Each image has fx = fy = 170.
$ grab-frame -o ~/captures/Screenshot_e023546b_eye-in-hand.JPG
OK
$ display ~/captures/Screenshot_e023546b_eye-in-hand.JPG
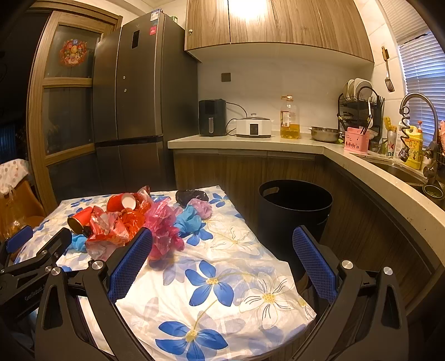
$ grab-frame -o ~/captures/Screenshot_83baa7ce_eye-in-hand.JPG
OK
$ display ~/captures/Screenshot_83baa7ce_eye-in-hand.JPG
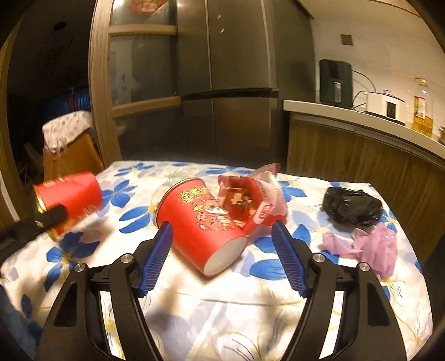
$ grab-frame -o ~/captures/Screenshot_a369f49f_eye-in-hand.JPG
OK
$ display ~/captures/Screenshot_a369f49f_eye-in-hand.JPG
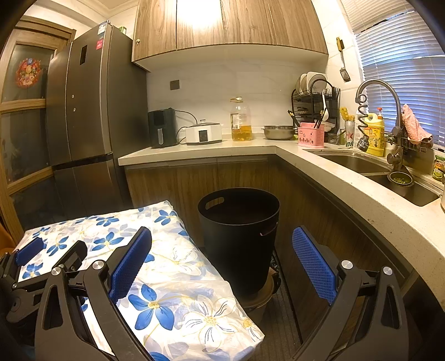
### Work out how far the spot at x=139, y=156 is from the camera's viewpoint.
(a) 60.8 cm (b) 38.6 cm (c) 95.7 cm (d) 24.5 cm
(c)

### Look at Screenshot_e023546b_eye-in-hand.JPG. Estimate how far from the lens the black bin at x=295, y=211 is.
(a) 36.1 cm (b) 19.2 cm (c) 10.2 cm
(a)

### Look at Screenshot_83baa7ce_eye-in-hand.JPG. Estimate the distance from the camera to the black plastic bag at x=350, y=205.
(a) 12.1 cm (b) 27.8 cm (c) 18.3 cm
(c)

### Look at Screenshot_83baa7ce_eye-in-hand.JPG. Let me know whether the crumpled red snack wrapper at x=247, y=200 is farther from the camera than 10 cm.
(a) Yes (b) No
(a)

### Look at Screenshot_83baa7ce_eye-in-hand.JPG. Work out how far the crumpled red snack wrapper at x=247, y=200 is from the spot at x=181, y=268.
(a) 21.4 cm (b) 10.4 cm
(b)

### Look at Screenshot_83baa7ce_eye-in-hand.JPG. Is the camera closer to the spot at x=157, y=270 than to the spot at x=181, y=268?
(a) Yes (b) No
(a)

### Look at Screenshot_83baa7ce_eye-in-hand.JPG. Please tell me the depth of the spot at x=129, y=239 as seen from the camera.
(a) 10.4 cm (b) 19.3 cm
(b)

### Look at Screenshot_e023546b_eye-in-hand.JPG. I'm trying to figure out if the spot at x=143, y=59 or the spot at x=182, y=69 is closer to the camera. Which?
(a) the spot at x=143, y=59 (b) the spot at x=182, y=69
(a)

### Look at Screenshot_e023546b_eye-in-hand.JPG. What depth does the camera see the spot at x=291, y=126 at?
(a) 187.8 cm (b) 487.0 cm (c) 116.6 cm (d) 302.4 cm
(c)

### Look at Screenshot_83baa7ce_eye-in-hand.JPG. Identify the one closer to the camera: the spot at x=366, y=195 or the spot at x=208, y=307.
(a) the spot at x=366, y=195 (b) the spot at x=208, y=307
(b)

